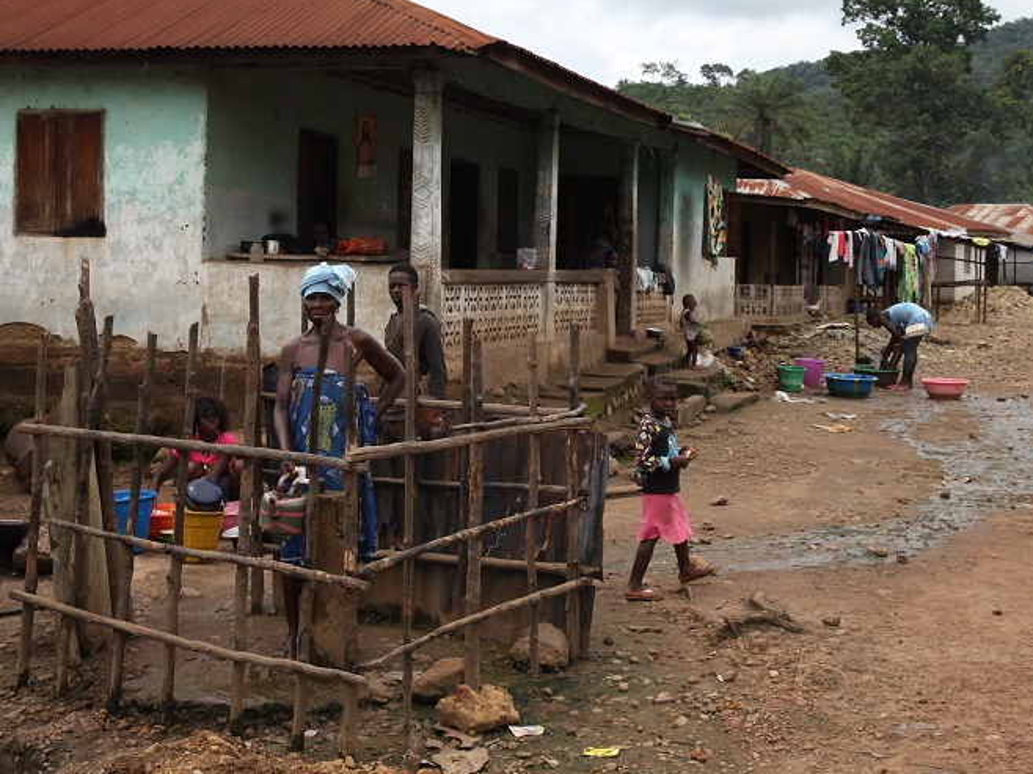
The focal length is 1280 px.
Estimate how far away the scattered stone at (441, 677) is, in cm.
527.0
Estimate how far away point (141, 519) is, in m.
7.188
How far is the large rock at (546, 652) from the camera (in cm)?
577.9
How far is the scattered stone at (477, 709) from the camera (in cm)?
502.0
